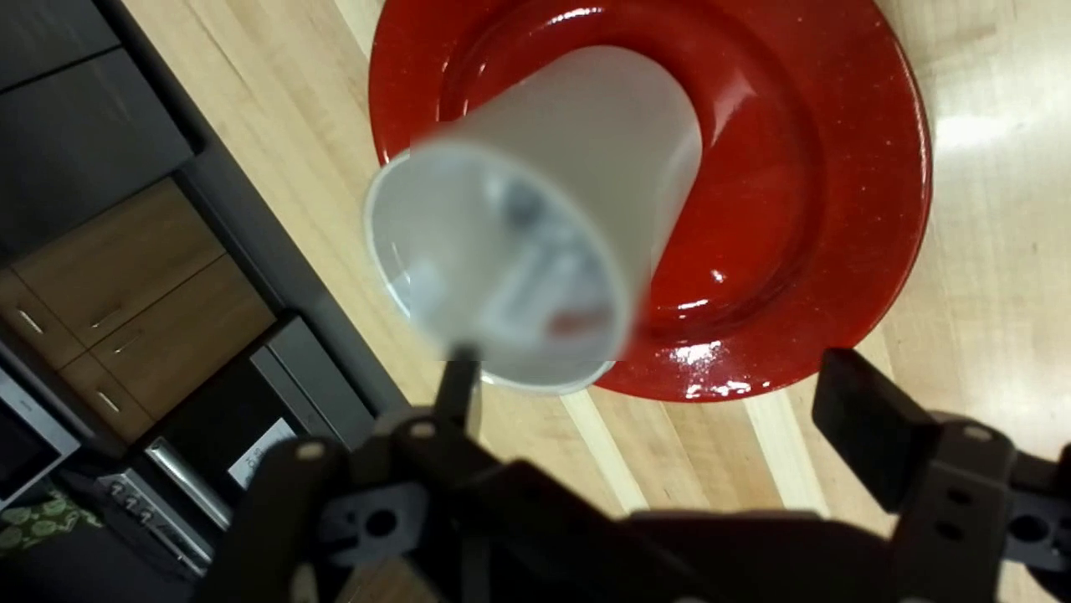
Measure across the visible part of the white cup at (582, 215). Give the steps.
Actual size ~ 13.8 cm
Endpoints: (411, 320), (700, 144)
Size in pixels = sqrt((700 - 411)**2 + (320 - 144)**2) = 338 px
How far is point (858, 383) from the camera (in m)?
0.139
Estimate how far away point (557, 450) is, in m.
0.483
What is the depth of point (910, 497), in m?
0.090
